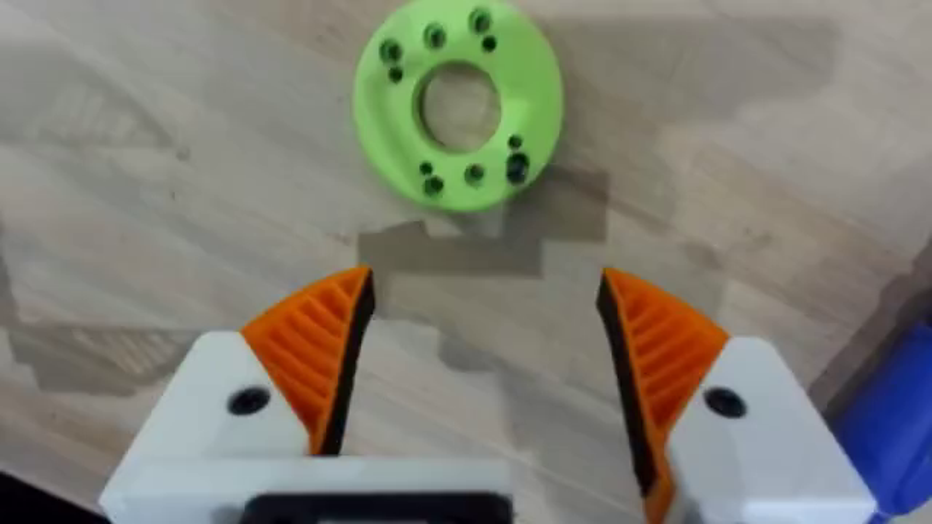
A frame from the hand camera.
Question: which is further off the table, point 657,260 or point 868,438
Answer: point 868,438

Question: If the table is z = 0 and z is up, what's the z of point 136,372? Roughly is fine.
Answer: about 0 millimetres

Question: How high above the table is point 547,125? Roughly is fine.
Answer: about 19 millimetres

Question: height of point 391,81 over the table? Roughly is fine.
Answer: about 19 millimetres

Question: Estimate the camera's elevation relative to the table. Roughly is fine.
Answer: about 251 millimetres

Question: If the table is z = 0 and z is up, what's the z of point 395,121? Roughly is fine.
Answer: about 19 millimetres

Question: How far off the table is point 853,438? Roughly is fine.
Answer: about 21 millimetres

